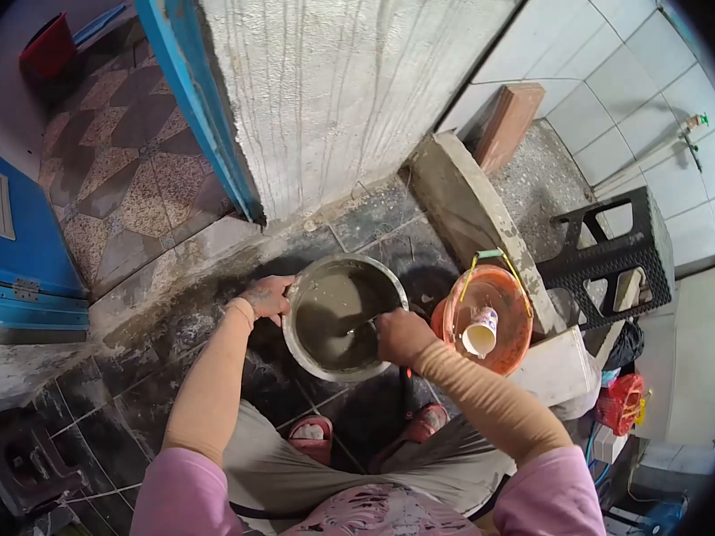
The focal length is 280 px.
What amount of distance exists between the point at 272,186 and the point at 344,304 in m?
0.316

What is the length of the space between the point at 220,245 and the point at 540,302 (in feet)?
2.887

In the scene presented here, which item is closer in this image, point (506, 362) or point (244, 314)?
point (244, 314)

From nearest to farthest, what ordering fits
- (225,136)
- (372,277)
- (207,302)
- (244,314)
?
(225,136)
(244,314)
(372,277)
(207,302)

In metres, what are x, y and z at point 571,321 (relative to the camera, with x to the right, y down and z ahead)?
(0.837, 0.202, 0.815)

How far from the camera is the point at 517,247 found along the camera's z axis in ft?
2.160

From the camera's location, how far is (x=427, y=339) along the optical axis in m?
0.391

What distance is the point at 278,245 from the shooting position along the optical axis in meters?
0.735

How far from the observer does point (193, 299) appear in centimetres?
66.4

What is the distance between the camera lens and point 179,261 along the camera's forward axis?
2.015ft

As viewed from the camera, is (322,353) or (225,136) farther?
(322,353)

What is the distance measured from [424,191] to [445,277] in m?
0.279

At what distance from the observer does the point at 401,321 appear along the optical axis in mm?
422

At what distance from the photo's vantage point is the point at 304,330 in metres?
0.637

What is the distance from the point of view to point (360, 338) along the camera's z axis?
2.092 feet

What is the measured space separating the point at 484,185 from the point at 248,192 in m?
0.593

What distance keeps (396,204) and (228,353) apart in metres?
0.656

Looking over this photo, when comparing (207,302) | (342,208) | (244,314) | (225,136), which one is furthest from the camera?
(342,208)

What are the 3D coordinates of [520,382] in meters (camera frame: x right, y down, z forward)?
(0.495, 0.339, 0.672)

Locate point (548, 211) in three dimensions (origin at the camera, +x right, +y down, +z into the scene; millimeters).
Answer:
(774, -229, 897)

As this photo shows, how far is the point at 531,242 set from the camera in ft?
2.746

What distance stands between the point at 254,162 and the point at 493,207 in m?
0.591
